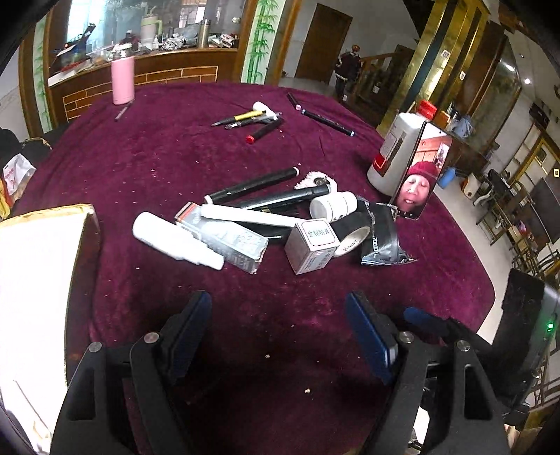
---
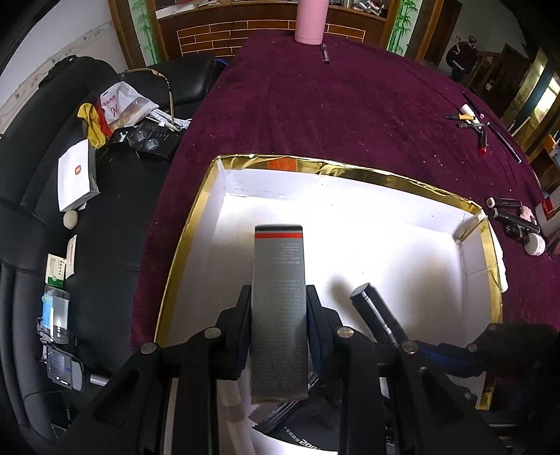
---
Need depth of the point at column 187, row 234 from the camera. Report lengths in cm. Approx. 11.3 cm.
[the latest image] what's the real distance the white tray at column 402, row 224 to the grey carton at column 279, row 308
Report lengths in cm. Approx. 12.4 cm.
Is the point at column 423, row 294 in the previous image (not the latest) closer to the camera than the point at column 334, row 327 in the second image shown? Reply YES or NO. NO.
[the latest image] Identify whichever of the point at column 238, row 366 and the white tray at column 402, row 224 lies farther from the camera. The white tray at column 402, row 224.
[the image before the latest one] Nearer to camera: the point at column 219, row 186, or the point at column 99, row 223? The point at column 99, row 223.
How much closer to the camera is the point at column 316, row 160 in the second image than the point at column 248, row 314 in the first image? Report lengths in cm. 5.0 cm.
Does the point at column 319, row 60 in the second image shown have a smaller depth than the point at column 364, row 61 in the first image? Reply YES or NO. YES.
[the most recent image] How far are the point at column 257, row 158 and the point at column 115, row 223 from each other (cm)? Approx. 61.9 cm.
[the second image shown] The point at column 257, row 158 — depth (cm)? Approx. 13.5 cm.
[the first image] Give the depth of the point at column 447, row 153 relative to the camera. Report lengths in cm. Approx. 25.4 cm.
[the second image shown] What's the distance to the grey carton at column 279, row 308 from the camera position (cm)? Approx. 10.0 cm.
